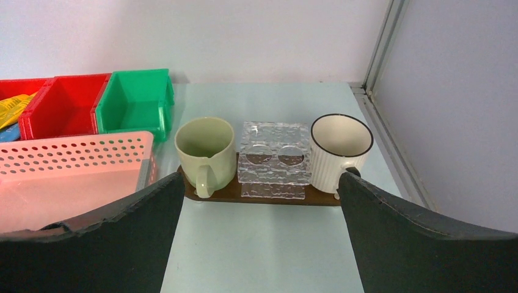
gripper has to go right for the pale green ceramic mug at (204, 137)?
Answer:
No.
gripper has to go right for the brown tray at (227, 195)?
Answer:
No.
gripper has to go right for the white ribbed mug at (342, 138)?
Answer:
Yes.
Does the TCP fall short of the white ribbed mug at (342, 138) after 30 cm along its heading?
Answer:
No.
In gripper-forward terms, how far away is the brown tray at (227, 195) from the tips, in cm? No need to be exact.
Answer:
12
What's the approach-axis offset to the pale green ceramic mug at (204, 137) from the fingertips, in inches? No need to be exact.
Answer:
8
